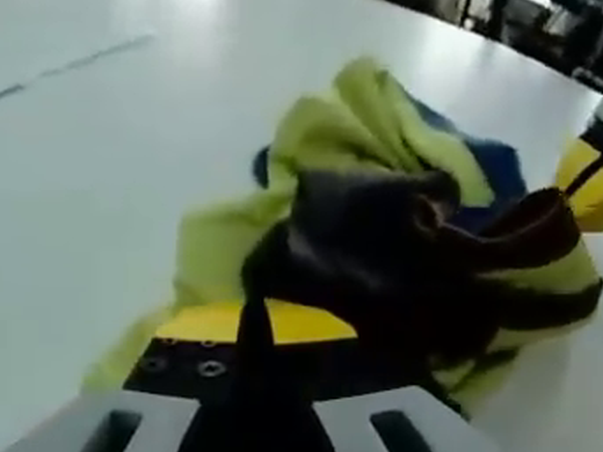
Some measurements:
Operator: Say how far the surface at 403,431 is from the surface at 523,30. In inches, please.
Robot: Straight line: 76.2 in.
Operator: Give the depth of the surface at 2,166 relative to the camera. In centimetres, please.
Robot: The surface at 2,166 sits about 19.3 cm away.
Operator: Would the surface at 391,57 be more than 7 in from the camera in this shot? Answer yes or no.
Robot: Yes.
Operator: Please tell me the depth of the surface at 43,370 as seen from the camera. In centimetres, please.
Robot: Roughly 12.5 cm from the viewpoint.
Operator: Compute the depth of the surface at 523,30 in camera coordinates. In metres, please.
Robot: About 1.391 m.
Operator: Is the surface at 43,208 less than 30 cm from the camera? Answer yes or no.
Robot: Yes.
